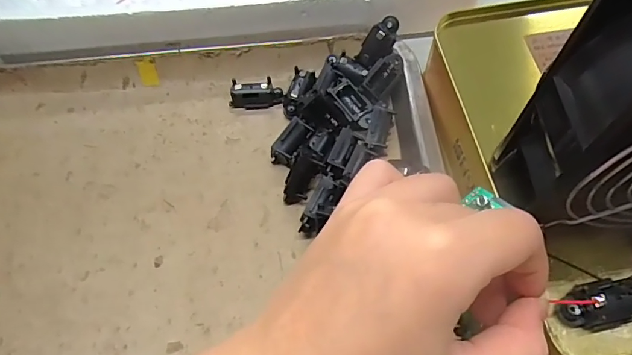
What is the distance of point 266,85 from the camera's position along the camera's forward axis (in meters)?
0.292

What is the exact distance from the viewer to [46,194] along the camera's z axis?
10.72 inches

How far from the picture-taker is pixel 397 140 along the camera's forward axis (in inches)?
10.96

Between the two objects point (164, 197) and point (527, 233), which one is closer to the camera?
point (527, 233)

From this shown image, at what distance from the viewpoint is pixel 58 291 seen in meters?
0.245

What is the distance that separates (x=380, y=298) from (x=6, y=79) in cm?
30.7

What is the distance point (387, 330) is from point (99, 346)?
0.175 m

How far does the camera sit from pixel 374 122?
0.270 m

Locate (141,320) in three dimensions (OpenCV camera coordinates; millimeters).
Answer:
(-93, 77, 235)

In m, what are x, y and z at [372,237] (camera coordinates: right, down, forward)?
(0.018, 0.019, 0.138)

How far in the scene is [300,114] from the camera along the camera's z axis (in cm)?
27.3

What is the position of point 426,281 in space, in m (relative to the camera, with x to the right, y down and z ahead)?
(0.032, 0.030, 0.124)

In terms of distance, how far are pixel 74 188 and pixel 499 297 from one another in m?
0.247

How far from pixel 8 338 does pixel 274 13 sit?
24.3cm

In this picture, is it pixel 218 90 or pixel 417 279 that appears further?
pixel 218 90

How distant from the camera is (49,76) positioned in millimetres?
303

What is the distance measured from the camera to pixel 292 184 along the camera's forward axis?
254mm

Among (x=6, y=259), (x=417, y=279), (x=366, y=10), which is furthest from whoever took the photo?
(x=366, y=10)

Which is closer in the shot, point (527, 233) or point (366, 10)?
point (527, 233)

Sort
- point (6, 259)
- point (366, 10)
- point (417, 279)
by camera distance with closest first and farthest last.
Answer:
point (417, 279) → point (6, 259) → point (366, 10)

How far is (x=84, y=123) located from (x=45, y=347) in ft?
0.466

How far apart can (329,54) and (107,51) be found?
0.151 meters

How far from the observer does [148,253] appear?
0.253m
